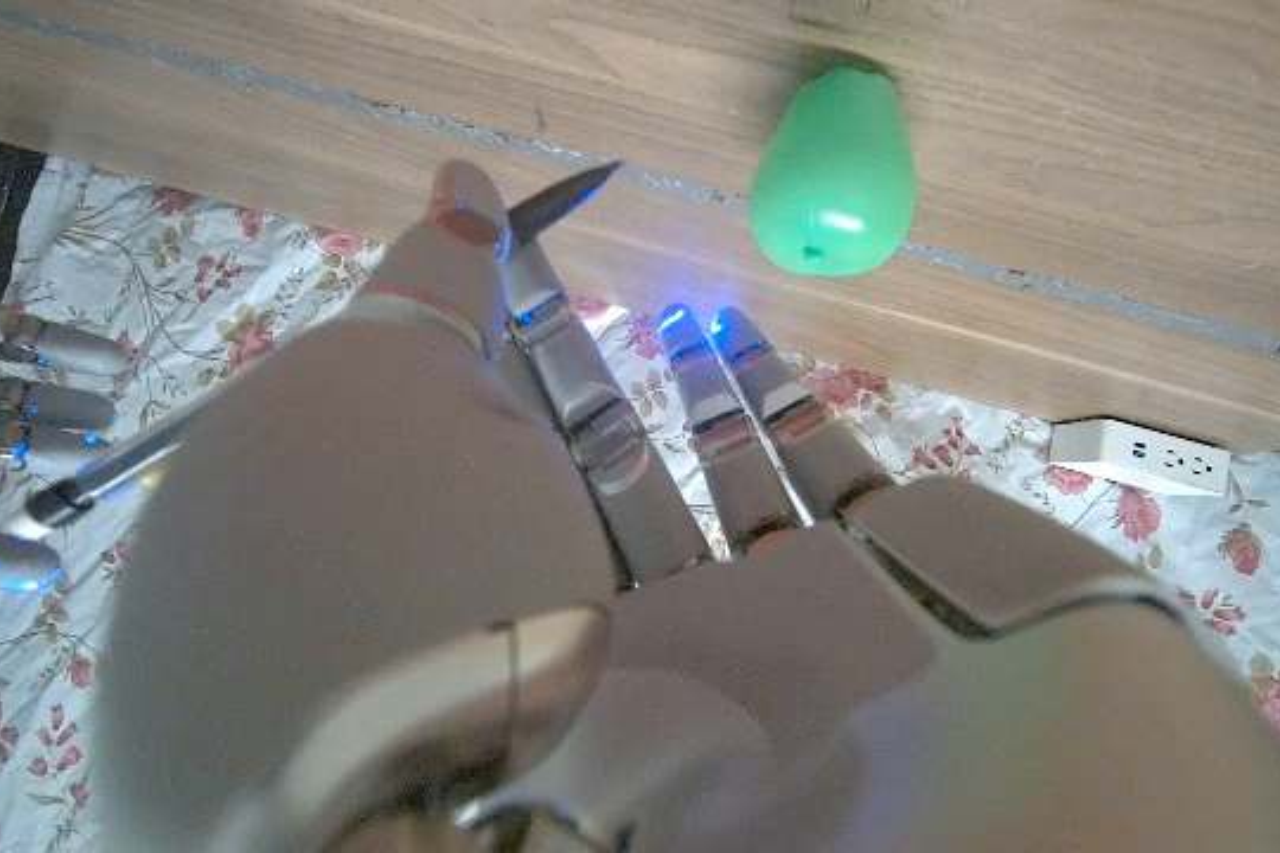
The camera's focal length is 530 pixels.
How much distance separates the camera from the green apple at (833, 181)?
20.5 centimetres, roughly.

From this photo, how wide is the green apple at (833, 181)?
Approximately 6.2 centimetres.

